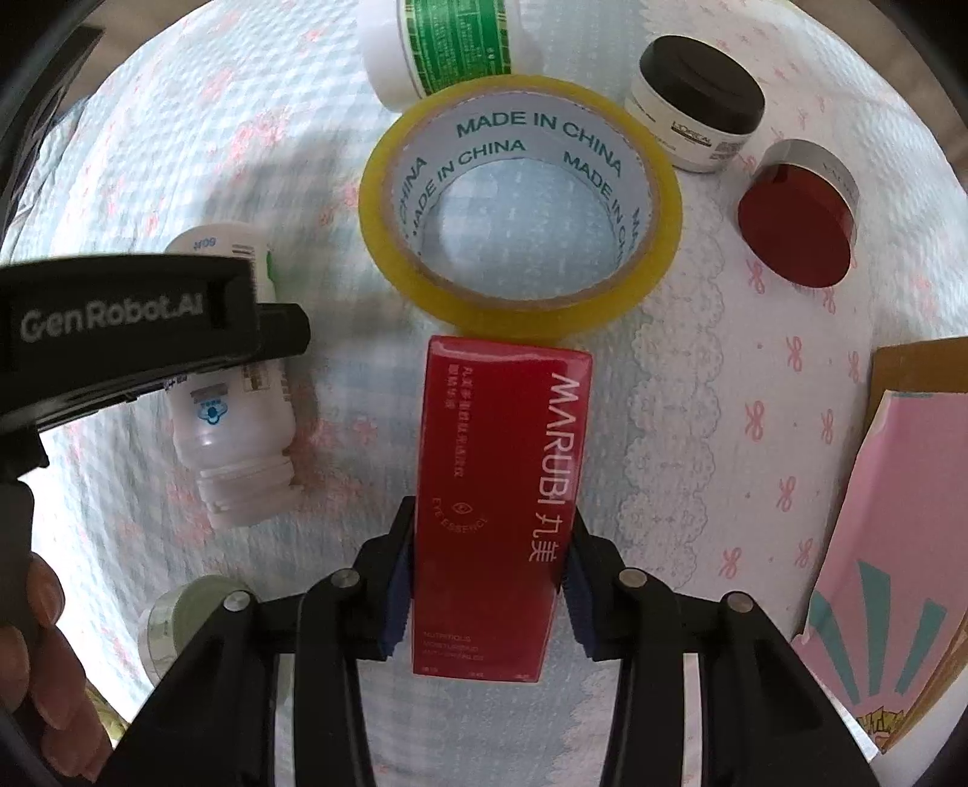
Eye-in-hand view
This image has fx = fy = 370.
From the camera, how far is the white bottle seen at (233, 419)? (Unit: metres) Depth: 0.100 metres.
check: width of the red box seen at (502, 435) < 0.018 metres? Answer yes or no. No
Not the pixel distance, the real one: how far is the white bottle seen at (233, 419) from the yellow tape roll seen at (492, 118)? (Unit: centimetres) Around 13.1 centimetres, point to point.
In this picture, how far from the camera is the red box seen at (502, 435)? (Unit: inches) Roughly 3.5 inches.
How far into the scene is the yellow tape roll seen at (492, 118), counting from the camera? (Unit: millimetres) I'd estimate 96 millimetres.
